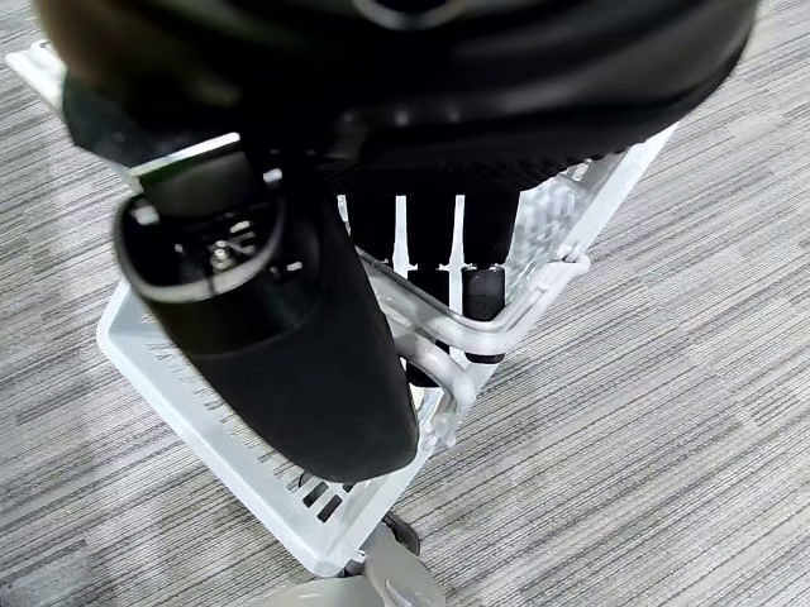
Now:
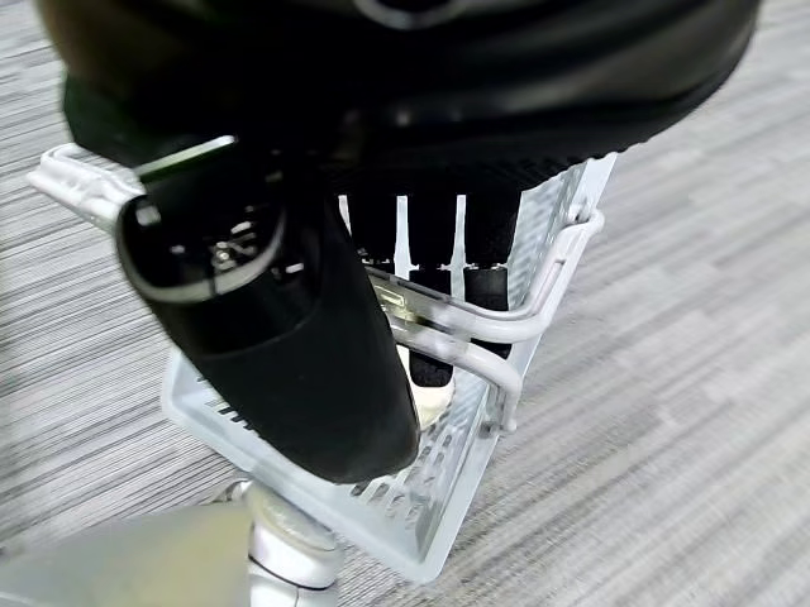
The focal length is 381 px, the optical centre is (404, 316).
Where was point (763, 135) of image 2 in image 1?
out of view
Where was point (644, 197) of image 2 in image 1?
[712, 170]
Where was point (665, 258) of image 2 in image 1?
[736, 239]
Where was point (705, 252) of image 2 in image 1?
[783, 230]
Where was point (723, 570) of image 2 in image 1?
[793, 582]
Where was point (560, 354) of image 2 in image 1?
[614, 349]
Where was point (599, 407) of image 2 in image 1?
[659, 407]
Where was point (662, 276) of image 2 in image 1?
[733, 259]
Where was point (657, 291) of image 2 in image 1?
[727, 277]
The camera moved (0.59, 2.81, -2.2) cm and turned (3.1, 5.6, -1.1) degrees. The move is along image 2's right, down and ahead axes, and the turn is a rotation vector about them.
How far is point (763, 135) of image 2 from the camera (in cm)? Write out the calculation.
Match in image 1: out of view, so can't triangulate
Depth by eye ≈ 94.6 cm
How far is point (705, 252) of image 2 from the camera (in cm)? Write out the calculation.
Match in image 1: (783, 230)
Lens distortion: small
Without the rotation = (783, 230) rotated by (-3.1, -5.6, 1.1) degrees = (713, 264)
Parallax in y = 264 - 252 = 12 px
Pixels from centre = 264 - 316 = -52 px
Depth = (focal length × move down - pixels from centre × move ahead) / parallax = (381 × 2.81 - (-52) × (-2.2)) / 12 = (1070.61 - 114.4) / 12 = 956.21 / 12 = 79.7 cm
